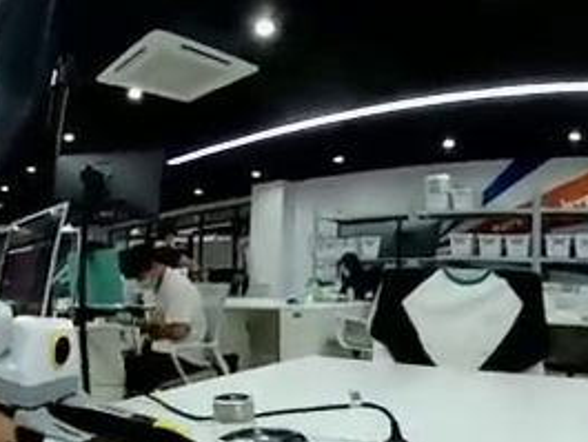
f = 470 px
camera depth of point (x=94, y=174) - 81.4 in
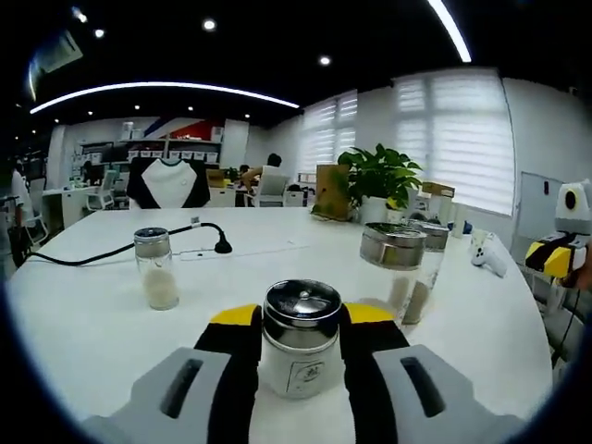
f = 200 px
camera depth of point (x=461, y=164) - 62.2 in
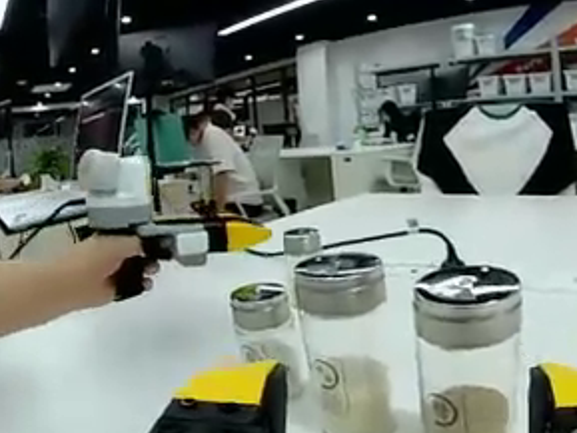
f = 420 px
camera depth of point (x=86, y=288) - 14.0 in
